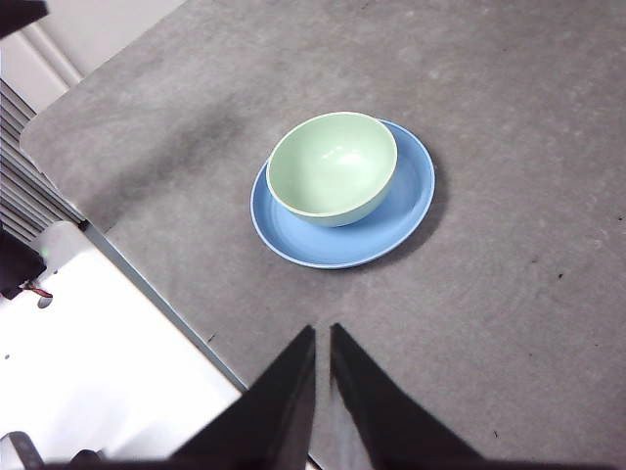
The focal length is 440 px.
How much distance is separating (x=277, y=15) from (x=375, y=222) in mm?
445

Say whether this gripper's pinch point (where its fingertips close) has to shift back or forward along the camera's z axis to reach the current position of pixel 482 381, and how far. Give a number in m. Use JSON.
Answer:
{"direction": "forward", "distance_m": 0.237}

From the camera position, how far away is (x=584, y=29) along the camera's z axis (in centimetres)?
53.5

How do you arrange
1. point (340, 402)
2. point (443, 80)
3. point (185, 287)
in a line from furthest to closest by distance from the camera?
1. point (443, 80)
2. point (185, 287)
3. point (340, 402)

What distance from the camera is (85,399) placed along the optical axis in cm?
43.7

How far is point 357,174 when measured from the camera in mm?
488

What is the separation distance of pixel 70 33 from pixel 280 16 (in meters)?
0.899

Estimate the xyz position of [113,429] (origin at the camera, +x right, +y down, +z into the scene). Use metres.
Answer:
(-0.193, 0.183, 0.414)

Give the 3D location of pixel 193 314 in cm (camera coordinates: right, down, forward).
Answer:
(-13.3, 8.4, 45.9)

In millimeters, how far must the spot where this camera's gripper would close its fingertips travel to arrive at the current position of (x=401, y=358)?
282

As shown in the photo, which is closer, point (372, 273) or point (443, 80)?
point (372, 273)

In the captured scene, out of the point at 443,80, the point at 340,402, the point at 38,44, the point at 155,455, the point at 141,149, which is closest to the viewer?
the point at 340,402

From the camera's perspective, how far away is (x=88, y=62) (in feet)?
4.435

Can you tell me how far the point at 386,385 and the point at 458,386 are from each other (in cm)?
30.7

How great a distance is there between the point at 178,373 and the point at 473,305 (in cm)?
28.6

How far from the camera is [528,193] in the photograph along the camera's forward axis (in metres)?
0.438

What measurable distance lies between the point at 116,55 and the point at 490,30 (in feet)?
1.981

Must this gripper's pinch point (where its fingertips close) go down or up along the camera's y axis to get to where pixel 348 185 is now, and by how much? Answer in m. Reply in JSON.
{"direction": "up", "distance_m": 0.083}

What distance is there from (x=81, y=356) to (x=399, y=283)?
1.107 feet

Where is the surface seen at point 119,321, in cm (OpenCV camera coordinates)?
(-21.6, 9.4, 47.6)

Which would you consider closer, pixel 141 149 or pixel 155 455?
pixel 155 455

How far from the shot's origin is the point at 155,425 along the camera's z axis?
406 mm

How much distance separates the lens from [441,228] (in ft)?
1.446

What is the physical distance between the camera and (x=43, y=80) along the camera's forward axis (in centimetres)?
131.3

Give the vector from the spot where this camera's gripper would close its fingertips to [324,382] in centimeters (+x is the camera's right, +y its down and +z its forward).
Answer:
(0.2, 10.1, 26.6)

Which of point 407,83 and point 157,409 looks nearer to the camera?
point 157,409

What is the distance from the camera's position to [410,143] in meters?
0.479
